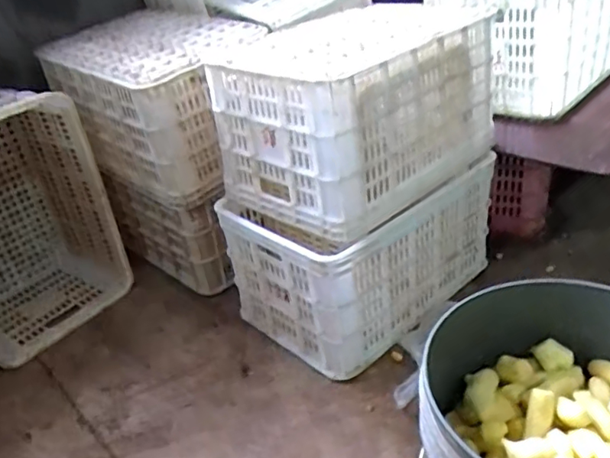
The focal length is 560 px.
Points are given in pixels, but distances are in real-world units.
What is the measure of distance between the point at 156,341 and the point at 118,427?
8.64 inches

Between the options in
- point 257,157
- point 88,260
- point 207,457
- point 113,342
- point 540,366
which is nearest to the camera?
point 540,366

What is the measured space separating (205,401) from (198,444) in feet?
0.331

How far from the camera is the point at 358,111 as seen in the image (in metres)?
0.884

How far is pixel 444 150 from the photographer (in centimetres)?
109.5

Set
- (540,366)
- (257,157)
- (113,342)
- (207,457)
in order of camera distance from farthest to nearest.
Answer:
(113,342) → (257,157) → (207,457) → (540,366)

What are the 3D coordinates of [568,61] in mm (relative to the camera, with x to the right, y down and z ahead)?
(597, -379, 1265)

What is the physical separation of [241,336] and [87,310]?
0.426 m

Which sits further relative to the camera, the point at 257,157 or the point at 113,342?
the point at 113,342

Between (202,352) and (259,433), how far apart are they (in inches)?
11.39

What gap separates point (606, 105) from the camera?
1331mm

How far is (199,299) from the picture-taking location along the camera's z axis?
140.1 cm

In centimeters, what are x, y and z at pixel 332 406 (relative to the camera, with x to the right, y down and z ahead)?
(5.1, 32.5, 102.7)

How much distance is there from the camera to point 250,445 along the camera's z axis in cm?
95.6

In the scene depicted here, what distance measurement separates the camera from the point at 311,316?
1053 mm

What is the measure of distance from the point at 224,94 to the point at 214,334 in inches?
21.01

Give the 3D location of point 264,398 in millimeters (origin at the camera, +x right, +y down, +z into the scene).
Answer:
(-77, 319, 1054)

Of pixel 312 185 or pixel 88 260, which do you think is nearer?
pixel 312 185

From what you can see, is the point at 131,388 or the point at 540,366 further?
the point at 131,388

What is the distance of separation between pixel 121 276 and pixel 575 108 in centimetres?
118.6

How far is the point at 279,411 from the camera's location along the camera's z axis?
1.029 metres

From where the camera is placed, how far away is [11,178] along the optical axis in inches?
55.21

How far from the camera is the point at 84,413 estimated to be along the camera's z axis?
1.097 m
